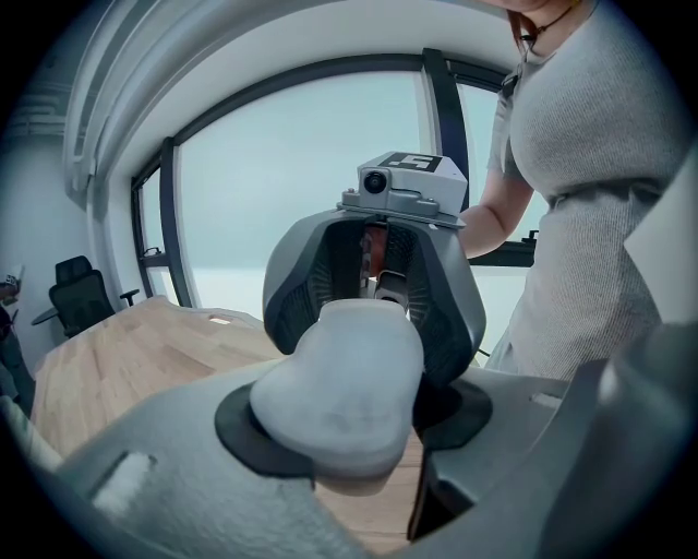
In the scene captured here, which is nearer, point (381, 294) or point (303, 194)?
point (381, 294)

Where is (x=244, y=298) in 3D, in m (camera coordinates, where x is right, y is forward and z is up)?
(-0.652, 0.885, -0.141)

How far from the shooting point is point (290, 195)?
677 millimetres

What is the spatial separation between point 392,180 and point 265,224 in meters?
0.795

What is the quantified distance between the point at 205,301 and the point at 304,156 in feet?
3.882

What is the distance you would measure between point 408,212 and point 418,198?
0.012m

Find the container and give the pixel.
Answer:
(339, 394)

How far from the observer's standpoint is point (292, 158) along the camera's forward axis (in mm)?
626

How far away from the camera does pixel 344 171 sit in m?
0.619

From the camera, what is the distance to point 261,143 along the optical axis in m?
0.616

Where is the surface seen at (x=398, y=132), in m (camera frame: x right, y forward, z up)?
(0.189, 0.539, 0.589)

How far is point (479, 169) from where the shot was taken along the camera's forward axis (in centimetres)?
52.3

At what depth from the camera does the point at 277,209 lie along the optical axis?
703 millimetres

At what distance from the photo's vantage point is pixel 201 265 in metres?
0.877

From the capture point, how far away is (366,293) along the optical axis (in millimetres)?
155

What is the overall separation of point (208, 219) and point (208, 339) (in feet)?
2.678

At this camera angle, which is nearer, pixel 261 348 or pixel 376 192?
pixel 376 192
